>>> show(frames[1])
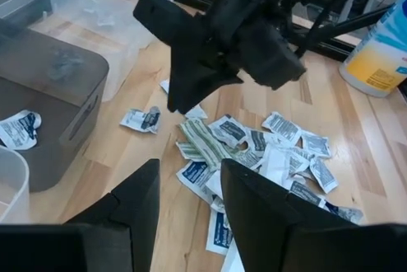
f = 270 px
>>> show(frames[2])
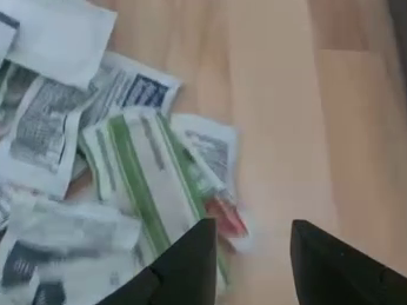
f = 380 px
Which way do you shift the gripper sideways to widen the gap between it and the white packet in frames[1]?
right
